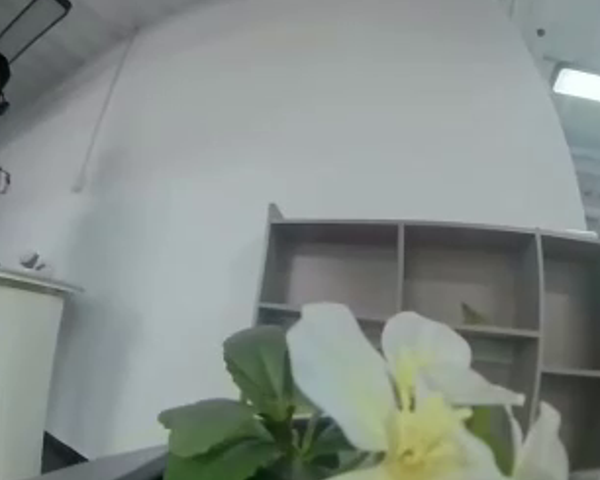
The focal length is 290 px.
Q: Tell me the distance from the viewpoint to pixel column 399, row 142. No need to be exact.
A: Approximately 94 cm
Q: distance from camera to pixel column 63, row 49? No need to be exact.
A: Approximately 165 cm
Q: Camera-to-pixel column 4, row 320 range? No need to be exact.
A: Approximately 53 cm
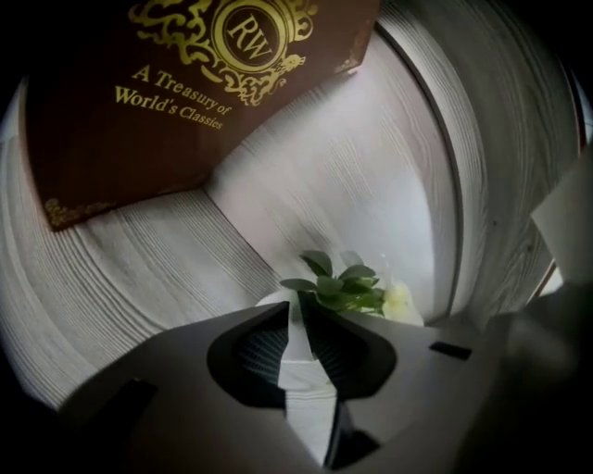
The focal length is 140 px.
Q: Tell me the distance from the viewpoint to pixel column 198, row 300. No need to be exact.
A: Approximately 10 cm
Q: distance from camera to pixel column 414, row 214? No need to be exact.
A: Approximately 14 cm
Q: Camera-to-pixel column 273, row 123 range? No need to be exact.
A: Approximately 11 cm
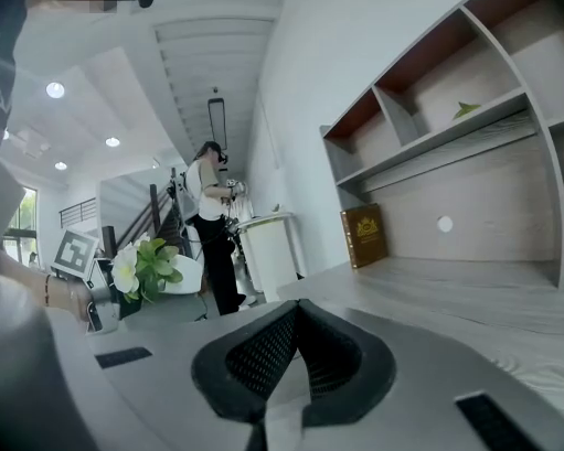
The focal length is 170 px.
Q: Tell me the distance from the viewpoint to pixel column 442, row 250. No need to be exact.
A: Approximately 38 cm
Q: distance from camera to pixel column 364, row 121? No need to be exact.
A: Approximately 53 cm
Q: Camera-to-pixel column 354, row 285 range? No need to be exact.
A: Approximately 45 cm
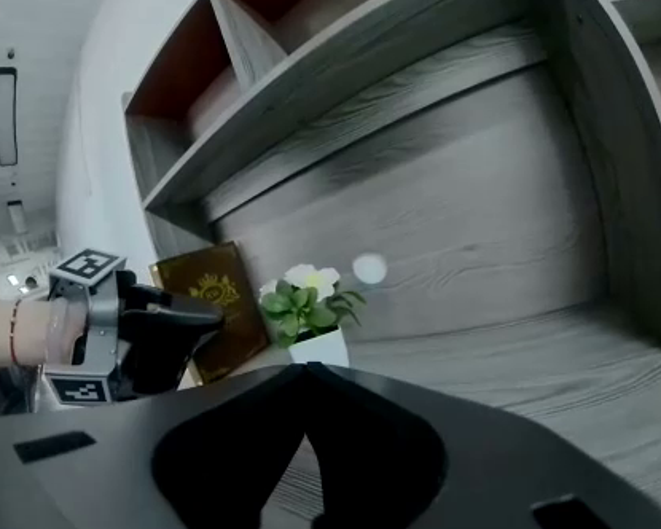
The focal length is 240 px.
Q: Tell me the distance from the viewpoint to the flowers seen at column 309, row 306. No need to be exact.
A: Approximately 27 cm
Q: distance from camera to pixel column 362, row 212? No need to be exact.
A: Approximately 32 cm
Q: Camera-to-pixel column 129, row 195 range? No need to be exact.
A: Approximately 66 cm
